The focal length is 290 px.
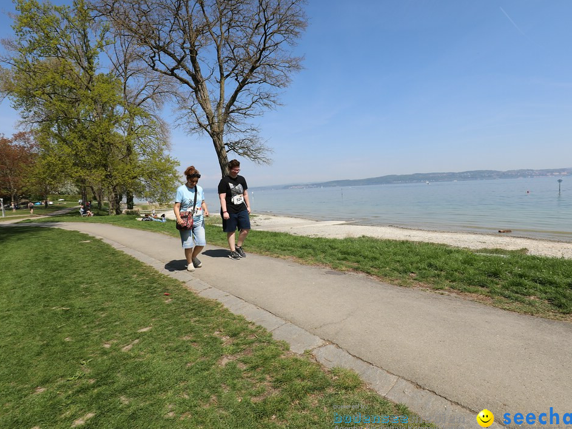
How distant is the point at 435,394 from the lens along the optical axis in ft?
7.12

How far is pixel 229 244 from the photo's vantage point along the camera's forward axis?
6.78m

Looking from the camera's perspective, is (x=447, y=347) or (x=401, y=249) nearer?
(x=447, y=347)

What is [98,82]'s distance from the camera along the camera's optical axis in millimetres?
22171

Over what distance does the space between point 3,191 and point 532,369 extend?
51278 millimetres

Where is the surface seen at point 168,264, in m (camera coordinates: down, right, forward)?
(1.19, -2.76, 6.85)

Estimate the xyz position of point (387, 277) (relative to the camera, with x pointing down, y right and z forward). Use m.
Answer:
(1.12, 1.79, 5.10)

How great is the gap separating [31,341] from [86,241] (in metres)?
8.64

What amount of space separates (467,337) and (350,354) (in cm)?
124

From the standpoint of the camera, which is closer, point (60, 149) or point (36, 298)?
point (36, 298)

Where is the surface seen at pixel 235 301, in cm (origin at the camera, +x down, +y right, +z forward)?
(131, -76, 433)

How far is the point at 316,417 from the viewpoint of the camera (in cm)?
200

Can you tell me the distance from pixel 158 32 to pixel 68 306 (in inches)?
540

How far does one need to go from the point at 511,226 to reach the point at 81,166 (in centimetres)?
2993

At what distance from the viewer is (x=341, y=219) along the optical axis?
25509mm

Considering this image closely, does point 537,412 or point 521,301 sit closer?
point 537,412

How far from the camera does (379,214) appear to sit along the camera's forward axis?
2854cm

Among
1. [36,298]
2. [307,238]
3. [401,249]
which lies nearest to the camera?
[36,298]

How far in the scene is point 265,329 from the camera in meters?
3.39

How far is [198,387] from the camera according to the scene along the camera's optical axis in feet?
7.77

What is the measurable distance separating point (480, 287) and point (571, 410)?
2.62m

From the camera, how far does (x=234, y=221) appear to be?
6.74 metres

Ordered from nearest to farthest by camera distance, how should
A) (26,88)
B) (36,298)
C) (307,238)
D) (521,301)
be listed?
(521,301)
(36,298)
(307,238)
(26,88)
